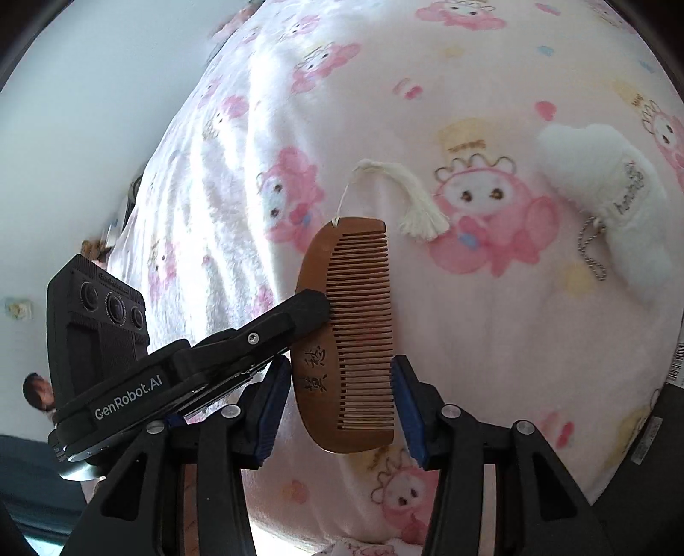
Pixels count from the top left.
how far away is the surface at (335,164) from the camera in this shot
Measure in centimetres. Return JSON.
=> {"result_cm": 17.9}
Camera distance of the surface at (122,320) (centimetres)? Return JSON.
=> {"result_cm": 12.7}
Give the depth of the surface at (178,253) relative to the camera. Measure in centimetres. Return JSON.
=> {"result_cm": 27.0}
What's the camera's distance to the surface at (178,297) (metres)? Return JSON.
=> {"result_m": 0.257}
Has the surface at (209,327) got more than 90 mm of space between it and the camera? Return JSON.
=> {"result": true}
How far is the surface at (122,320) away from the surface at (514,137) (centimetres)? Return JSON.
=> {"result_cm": 27.4}
